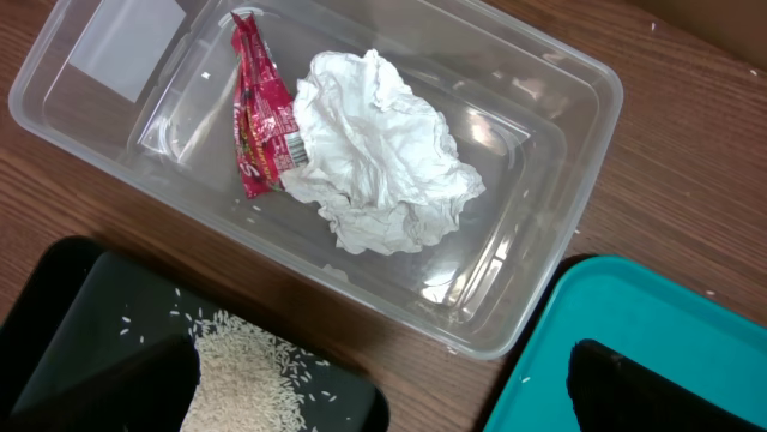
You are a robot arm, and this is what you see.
Q: If this photo were flipped horizontally, which side of the white tissue would the red wrapper appear on, left or right?
A: right
Q: Viewing this photo the right way up, on which side of the white tissue does the red wrapper appear: left or right?
A: left
